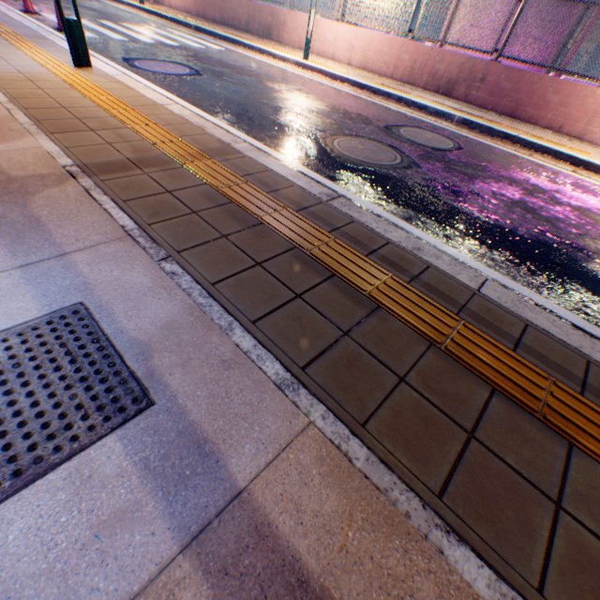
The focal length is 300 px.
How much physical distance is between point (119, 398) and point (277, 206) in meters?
1.76

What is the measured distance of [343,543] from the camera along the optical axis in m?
0.93

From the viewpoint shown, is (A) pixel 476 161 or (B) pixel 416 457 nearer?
(B) pixel 416 457

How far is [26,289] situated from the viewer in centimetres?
141

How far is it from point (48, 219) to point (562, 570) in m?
2.85

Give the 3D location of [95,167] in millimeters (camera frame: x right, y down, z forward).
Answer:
(-1602, -1037, 2346)

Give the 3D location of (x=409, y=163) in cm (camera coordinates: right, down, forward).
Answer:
(163, -204, 448)

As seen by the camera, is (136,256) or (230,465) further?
(136,256)

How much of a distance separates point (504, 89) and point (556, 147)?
2639 millimetres

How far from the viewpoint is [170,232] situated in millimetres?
1916

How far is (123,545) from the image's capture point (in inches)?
33.2

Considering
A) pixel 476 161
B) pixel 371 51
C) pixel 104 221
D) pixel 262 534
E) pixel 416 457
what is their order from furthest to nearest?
1. pixel 371 51
2. pixel 476 161
3. pixel 104 221
4. pixel 416 457
5. pixel 262 534

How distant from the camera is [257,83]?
22.1 feet

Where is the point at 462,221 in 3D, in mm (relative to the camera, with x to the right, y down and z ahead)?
(1798, -865, 3316)

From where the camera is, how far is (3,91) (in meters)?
3.17

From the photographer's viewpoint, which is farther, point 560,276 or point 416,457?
point 560,276

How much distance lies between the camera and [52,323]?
130 cm

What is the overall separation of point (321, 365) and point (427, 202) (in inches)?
116

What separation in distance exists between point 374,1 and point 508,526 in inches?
2766

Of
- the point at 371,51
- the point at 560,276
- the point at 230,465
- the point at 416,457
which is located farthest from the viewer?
the point at 371,51

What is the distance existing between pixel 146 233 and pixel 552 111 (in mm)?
9848

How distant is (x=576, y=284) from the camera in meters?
2.75

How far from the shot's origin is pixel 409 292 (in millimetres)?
1885
